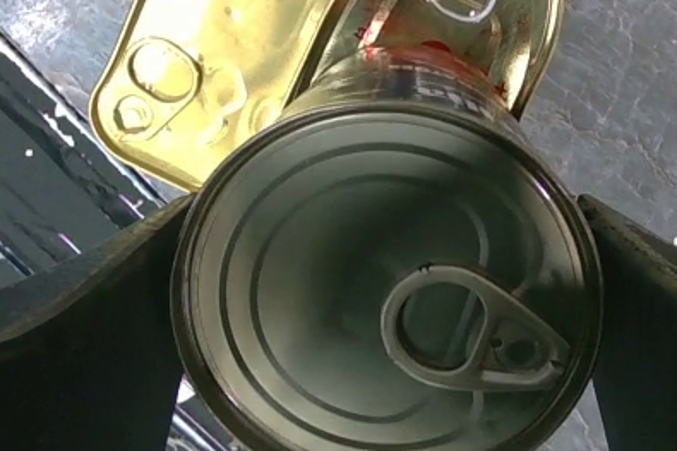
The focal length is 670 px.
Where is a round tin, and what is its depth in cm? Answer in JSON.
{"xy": [386, 285], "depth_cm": 11.2}
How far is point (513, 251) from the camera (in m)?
0.111
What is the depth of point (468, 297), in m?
0.112
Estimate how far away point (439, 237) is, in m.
0.111
